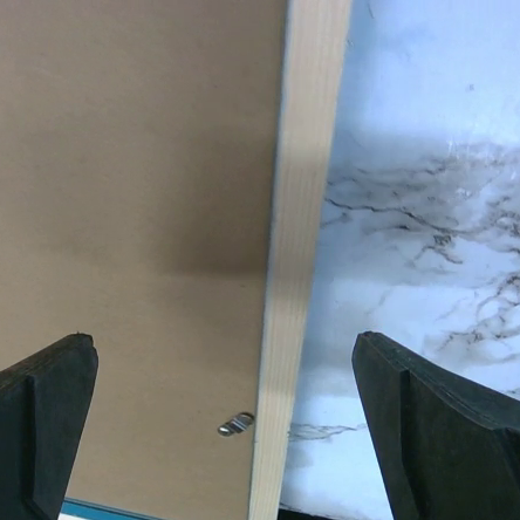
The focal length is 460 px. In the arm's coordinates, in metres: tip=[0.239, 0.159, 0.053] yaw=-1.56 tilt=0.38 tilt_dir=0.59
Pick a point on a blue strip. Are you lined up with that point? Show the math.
Blue strip: pixel (74, 508)
Spot straight below the gripper: (246, 286)
Offset right in the image ≈ -0.113 m
Offset up in the image ≈ -0.181 m
Image right, in the arm's axes = (cos(yaw), sin(yaw)) = (cos(-1.56), sin(-1.56)) = (0.011, -1.000)
Image up, in the arm's axes = (-sin(yaw), cos(yaw)) = (1.000, 0.011)
Move = offset right · image right + offset up · image up = -0.113 · (0.011, -1.000) + (-0.181) · (1.000, 0.011) = (-0.182, 0.111) m
Goal = tip + move = (0.239, 0.159) + (-0.182, 0.111) = (0.057, 0.270) m
Length of the move = √((-0.182)² + 0.111²) = 0.213 m
Lined up (within 0.02 m)? 0.213 ≥ 0.02, so no
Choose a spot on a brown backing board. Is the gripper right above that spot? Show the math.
Brown backing board: pixel (69, 155)
Spot straight below the gripper: (246, 286)
Offset right in the image ≈ -0.064 m
Offset up in the image ≈ 0.048 m
Image right, in the arm's axes = (cos(yaw), sin(yaw)) = (cos(-1.56), sin(-1.56)) = (0.011, -1.000)
Image up, in the arm's axes = (-sin(yaw), cos(yaw)) = (1.000, 0.011)
Move = offset right · image right + offset up · image up = -0.064 · (0.011, -1.000) + 0.048 · (1.000, 0.011) = (0.047, 0.065) m
Goal = tip + move = (0.239, 0.159) + (0.047, 0.065) = (0.286, 0.224) m
Length of the move = √(0.047² + 0.065²) = 0.080 m
Lined up (within 0.02 m)? 0.080 ≥ 0.02, so no
